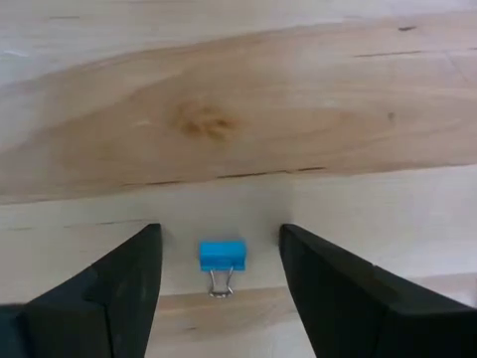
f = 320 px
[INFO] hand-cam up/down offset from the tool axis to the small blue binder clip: Down: 4 millimetres
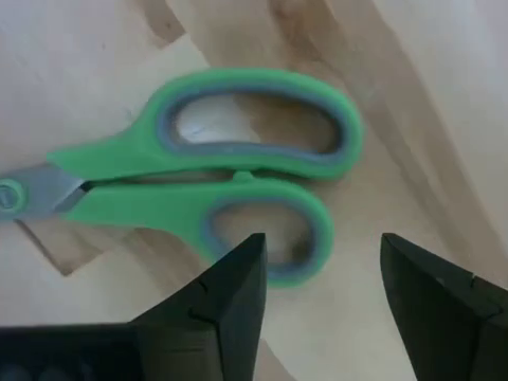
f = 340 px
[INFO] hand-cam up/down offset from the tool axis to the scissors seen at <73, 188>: Up: 14 millimetres
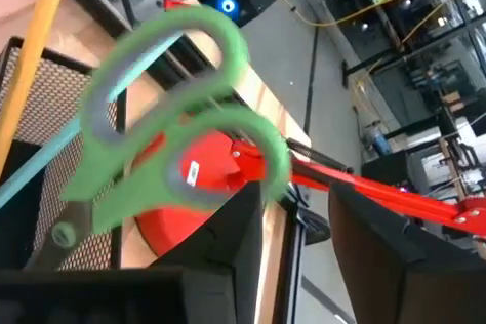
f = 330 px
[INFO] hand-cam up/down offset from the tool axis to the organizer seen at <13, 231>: Down: 63 millimetres
